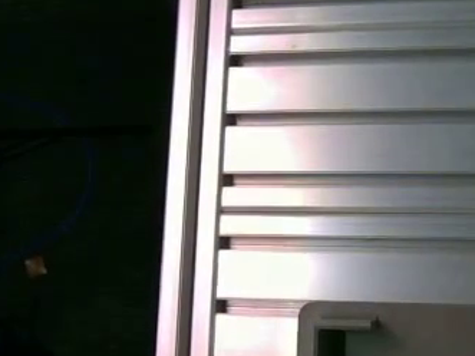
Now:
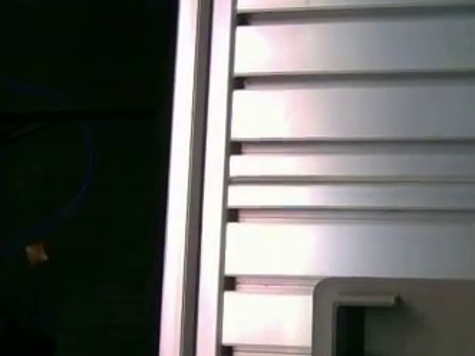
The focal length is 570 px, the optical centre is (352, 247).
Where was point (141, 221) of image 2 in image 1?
[139, 236]
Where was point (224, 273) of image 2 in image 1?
[216, 296]
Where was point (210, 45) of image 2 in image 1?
[204, 84]
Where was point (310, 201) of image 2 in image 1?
[297, 230]
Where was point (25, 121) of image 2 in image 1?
[26, 137]
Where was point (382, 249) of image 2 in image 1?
[363, 275]
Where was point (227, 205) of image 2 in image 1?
[219, 233]
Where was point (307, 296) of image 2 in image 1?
[294, 318]
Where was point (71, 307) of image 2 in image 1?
[69, 320]
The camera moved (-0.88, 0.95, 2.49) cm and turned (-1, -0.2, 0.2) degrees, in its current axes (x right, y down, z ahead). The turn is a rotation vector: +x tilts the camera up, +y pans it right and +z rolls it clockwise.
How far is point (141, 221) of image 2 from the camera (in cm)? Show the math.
Match in image 1: (139, 236)
Lens distortion: small
Corrected for the turn = (139, 236) rotated by (1, 0.2, -0.2) degrees = (141, 227)
Parallax in y = 227 - 221 = 6 px, too small to triangulate
Estimated depth: about 109.8 cm
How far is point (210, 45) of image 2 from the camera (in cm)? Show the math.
Match in image 1: (204, 84)
Lens distortion: small
Corrected for the turn = (204, 84) rotated by (1, 0.2, -0.2) degrees = (205, 74)
Parallax in y = 74 - 45 = 29 px
Pixels from centre = 74 - 247 = -173 px
Depth = (focal length * move down - pixels from centre * move ahead) / parallax = (570 * 0.95 - (-173) * 2.49) / 29 = (541.5 - (-430.77)) / 29 = 972.27 / 29 = 33.5 cm
